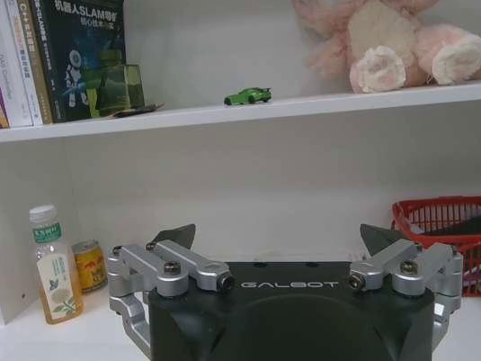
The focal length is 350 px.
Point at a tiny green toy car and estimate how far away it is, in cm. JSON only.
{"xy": [250, 95], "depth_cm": 54.1}
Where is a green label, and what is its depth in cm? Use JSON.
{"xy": [48, 234], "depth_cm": 60.0}
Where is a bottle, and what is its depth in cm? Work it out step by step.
Location: (59, 288)
Edge pixels: (40, 206), (67, 320)
Size in pixels = sqrt((67 - 40)^2 + (320 - 206)^2) = 117 px
True size ≈ 20.7 cm
Depth = focal length * true size / size in pixels = 350 * 20.7 / 117 = 61.9 cm
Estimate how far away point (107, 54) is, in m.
0.62
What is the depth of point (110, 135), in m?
0.78
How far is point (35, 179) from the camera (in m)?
0.71
